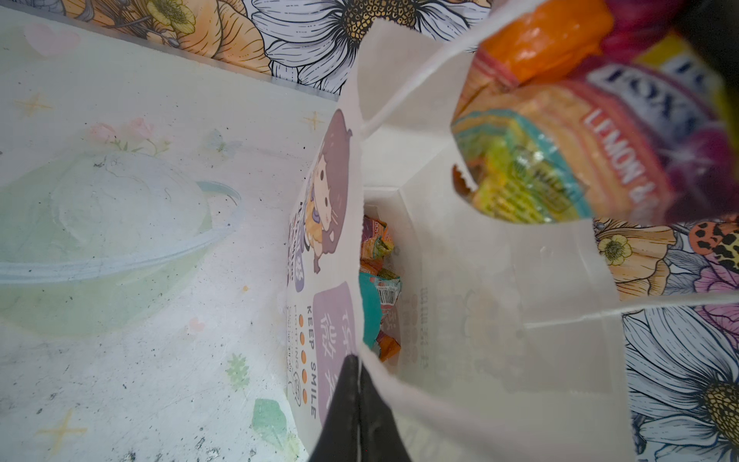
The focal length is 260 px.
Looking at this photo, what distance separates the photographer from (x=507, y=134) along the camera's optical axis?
0.062 m

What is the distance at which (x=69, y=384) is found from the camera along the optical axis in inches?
9.36

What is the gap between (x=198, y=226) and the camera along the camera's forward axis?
1.043 ft

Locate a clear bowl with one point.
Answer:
(112, 240)

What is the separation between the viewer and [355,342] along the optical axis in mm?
92

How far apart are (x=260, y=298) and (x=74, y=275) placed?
7.06 inches

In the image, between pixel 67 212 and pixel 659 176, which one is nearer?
pixel 659 176

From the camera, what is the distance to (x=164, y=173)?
0.324 m

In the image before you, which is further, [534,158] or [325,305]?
[325,305]

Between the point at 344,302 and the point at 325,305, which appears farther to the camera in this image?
the point at 325,305

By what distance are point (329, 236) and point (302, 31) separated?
38.1 cm

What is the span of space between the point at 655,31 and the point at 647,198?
0.037m

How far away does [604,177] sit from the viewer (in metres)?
0.060

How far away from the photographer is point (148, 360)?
26.2 centimetres

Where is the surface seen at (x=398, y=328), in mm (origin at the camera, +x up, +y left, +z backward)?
(-121, -47, -317)

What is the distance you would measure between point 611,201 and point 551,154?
0.062 ft

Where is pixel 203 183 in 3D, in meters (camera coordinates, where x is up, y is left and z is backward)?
(0.047, 0.202, -0.336)
